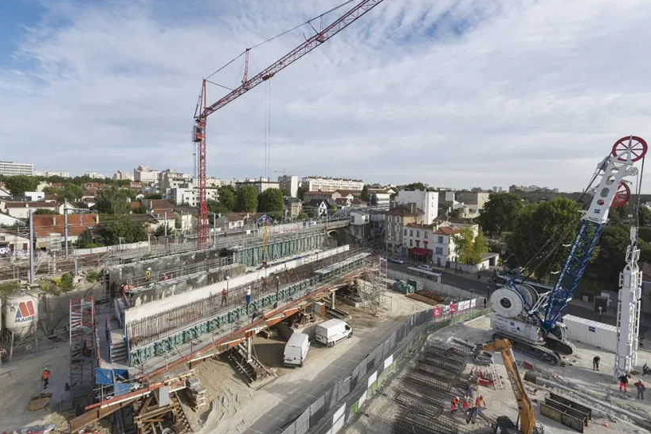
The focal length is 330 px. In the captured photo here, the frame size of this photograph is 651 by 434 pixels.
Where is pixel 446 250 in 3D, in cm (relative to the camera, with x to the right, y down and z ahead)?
(1355, 375, 3725)

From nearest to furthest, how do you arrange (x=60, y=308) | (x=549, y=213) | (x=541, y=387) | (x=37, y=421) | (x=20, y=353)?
(x=37, y=421) < (x=541, y=387) < (x=20, y=353) < (x=60, y=308) < (x=549, y=213)

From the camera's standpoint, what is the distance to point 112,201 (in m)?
50.9

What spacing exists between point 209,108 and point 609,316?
133 feet

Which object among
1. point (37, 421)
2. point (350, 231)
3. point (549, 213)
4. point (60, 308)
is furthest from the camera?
point (350, 231)

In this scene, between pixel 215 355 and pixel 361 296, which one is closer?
pixel 215 355

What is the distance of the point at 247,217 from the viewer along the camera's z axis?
56.6m

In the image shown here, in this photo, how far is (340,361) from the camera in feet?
56.9

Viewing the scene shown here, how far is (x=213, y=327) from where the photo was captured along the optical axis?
1580 cm

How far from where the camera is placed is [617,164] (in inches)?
613

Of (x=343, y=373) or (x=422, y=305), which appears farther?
(x=422, y=305)

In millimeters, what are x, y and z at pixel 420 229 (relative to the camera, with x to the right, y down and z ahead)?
(11492, 1551, 40302)

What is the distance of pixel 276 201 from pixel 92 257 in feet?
130

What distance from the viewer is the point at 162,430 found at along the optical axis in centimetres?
1205

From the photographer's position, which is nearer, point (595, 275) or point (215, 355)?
point (215, 355)

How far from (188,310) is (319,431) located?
831 centimetres

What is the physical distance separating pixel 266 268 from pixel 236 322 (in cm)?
513

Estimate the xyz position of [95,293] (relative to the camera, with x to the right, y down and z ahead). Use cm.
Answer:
(-1562, 519, 2264)

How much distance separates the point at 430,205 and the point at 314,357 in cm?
3382

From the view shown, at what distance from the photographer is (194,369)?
628 inches

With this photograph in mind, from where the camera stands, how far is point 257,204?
72.2 metres

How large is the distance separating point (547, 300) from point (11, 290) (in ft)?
101

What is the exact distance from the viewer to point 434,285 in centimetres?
2925
